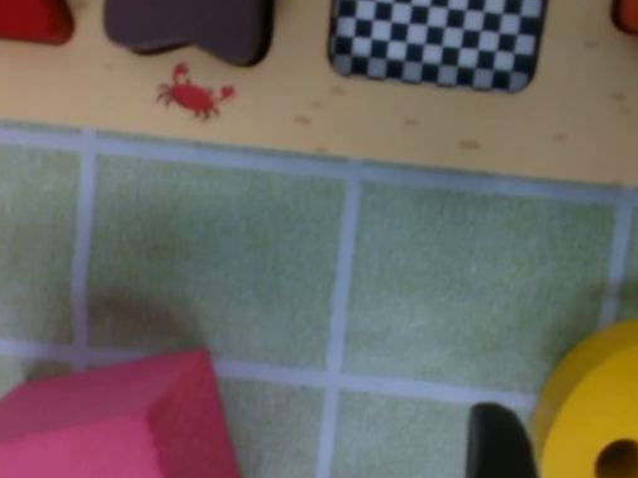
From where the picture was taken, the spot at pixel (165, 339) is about 0.154 meters away.
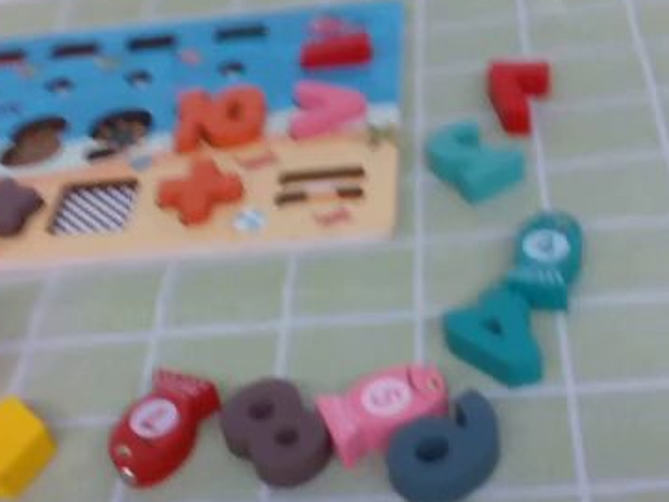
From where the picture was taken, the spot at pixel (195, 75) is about 0.527 meters away.
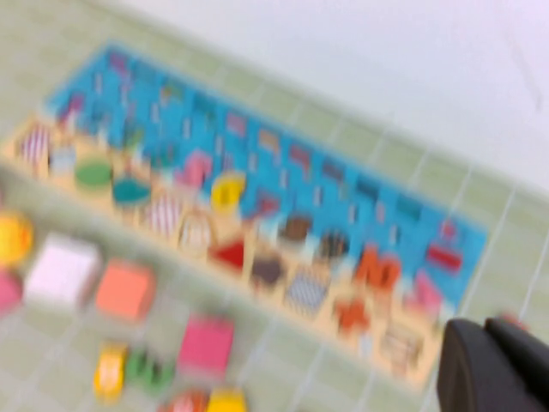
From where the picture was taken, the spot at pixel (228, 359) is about 0.436 meters away.
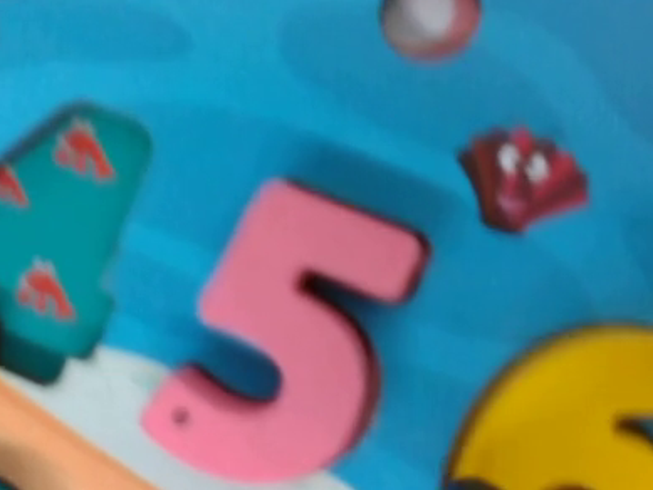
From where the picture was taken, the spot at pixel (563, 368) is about 0.136 meters away.
